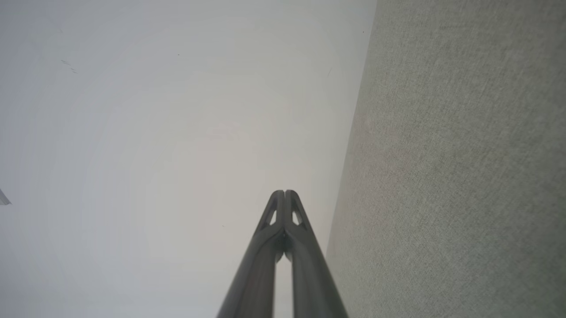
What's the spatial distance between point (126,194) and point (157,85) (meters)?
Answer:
0.278 metres
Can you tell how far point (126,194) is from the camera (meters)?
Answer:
0.528 metres
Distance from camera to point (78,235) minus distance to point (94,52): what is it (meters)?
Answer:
0.166 metres
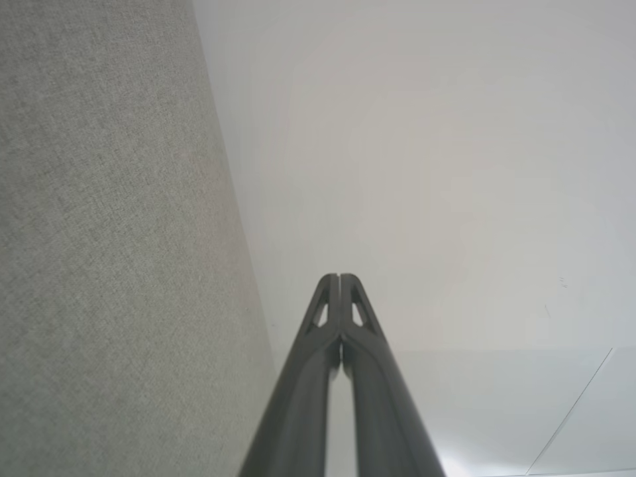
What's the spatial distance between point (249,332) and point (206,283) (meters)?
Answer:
0.156 metres
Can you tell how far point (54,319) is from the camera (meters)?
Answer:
0.152 metres
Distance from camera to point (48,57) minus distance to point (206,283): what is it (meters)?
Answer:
-0.152 metres
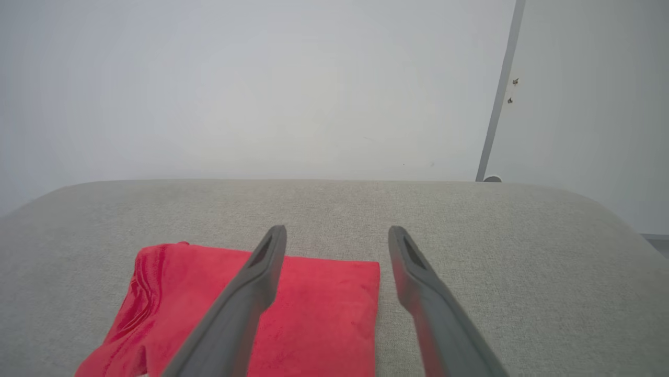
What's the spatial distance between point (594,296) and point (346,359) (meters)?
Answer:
0.234 metres
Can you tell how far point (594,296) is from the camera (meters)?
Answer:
0.218 metres
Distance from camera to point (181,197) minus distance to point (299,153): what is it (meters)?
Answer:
-0.200 metres
